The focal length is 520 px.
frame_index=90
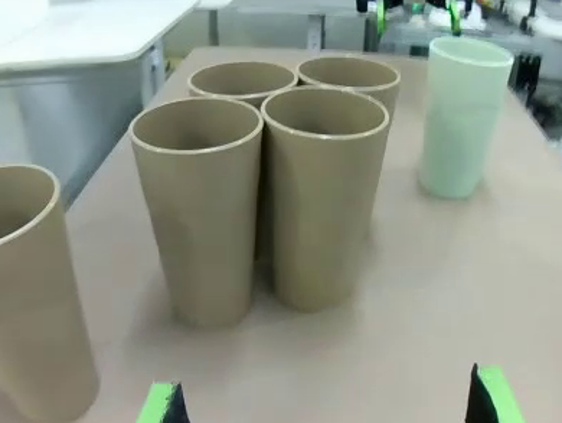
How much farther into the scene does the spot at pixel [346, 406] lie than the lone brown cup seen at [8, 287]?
Looks like 9.8 cm.
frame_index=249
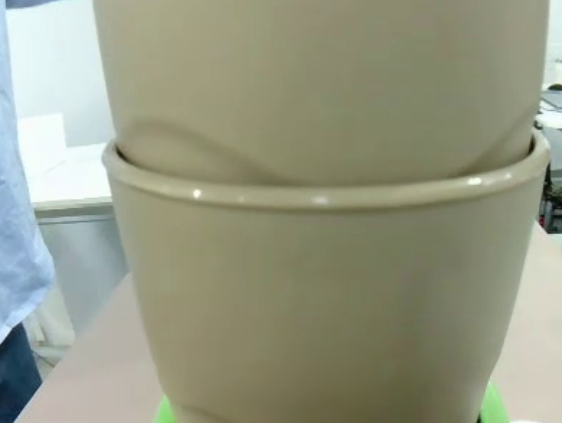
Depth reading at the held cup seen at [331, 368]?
7.1 cm or so.
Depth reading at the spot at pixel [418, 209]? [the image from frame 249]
The depth is 6.1 cm.
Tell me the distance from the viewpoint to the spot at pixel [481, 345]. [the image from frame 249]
7.8 cm.
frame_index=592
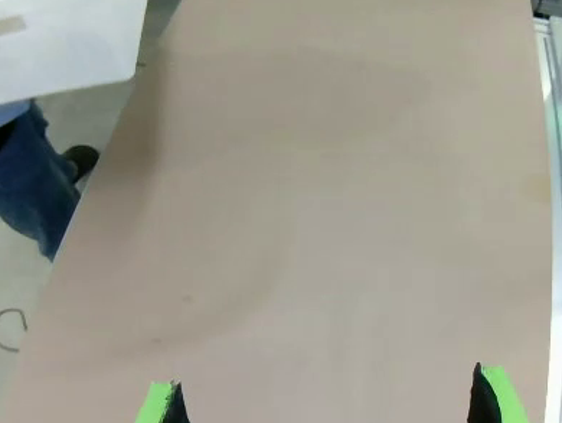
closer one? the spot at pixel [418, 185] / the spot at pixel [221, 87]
The spot at pixel [418, 185] is nearer the lens.
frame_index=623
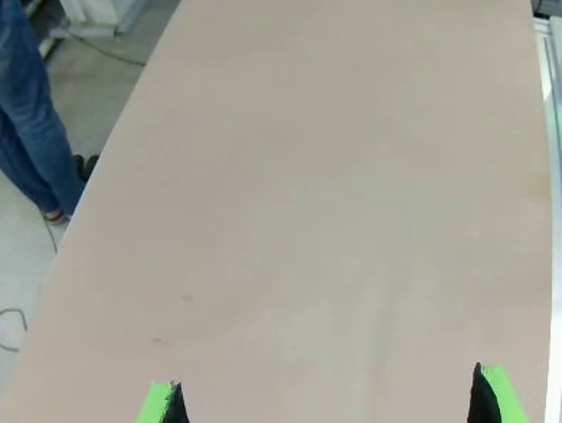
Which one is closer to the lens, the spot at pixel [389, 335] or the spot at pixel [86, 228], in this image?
The spot at pixel [389, 335].
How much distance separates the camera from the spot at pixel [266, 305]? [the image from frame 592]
Close to 56.9 cm.
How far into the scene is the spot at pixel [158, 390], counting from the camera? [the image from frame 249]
Depth: 46.6 cm.
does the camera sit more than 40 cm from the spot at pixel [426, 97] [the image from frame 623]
yes
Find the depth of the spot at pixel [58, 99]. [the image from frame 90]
It's roughly 226.0 cm from the lens.
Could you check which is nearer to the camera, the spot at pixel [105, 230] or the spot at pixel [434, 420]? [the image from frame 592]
The spot at pixel [434, 420] is closest.
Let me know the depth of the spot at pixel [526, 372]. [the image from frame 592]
Estimated at 49.9 cm.
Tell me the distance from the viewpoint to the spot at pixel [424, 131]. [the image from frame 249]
Estimated at 5.9 cm.
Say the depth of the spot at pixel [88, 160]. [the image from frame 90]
The camera is 261.2 cm from the spot at pixel [88, 160].
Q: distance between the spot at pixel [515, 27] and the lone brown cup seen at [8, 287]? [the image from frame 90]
Roughly 238.7 cm in a straight line.
